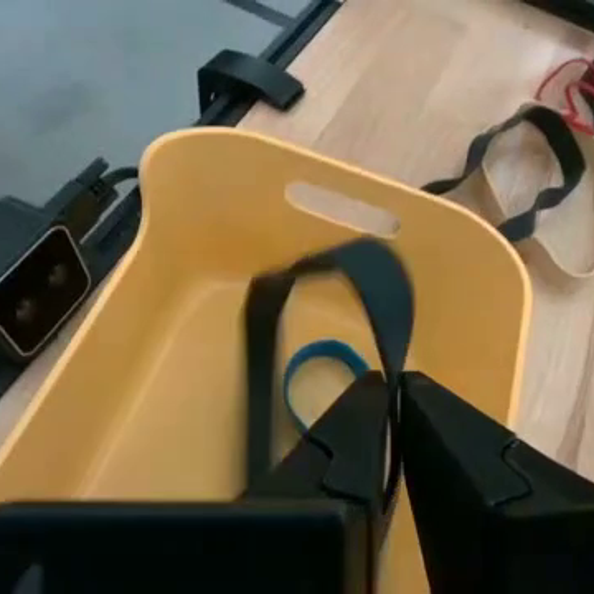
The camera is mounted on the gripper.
required lateral move for the yellow bin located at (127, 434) ... left
the yellow bin depth (cm) ... 20.2
hand-cam up/down offset from the gripper axis to the yellow bin (cm; positive means down) ... +6.3
